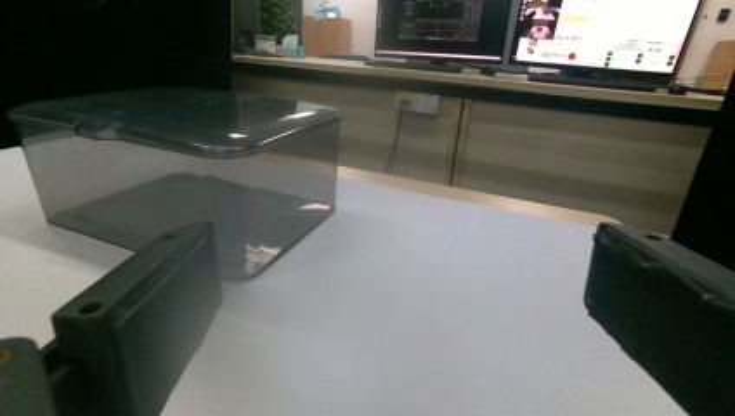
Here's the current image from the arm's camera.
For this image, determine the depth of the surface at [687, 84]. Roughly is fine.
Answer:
146 cm
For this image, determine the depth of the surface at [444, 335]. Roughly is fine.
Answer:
23 cm
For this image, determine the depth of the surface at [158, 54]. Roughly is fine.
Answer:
142 cm
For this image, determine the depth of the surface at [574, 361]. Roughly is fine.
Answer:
22 cm
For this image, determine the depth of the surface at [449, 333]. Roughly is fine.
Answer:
23 cm
